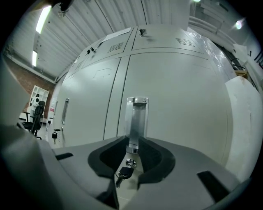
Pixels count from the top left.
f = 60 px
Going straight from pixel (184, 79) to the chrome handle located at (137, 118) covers 12.9 cm.
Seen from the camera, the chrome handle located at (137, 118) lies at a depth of 11.6 cm.
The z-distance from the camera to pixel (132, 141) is 11.1 cm.
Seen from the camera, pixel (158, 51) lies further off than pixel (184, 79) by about 3.9 cm.
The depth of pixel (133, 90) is 12.7 cm.
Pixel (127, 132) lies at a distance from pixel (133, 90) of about 8.4 cm.
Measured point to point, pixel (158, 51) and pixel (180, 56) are 6.6 cm apart.
